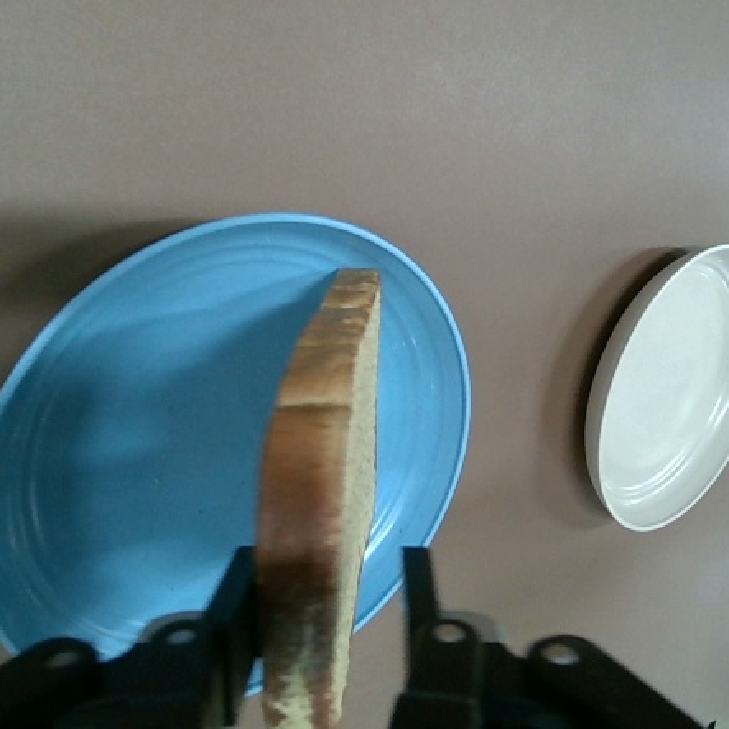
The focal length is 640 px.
I want to know the distance between the gripper fingertips and the bread slice at <323, 433>. Report lengths in m. Digits only.
Answer:
0.060
